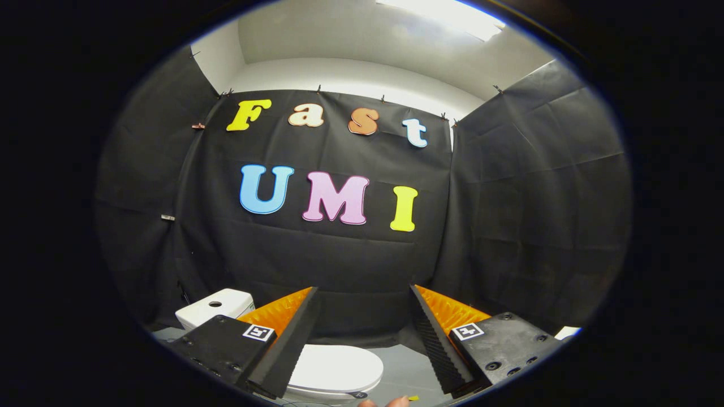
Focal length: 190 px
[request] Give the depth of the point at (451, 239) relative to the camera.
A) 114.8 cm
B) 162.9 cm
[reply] A
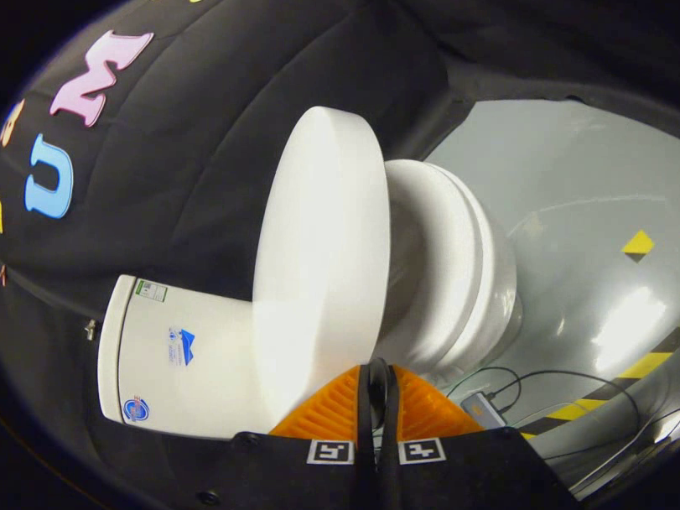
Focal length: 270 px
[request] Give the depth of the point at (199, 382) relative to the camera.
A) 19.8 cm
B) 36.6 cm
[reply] B
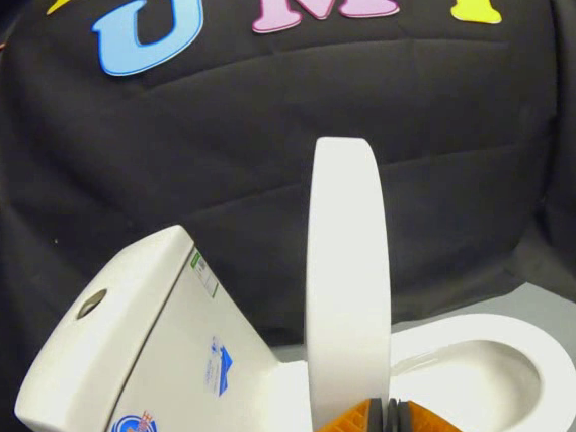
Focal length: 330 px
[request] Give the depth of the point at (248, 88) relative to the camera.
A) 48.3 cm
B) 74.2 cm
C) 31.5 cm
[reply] B
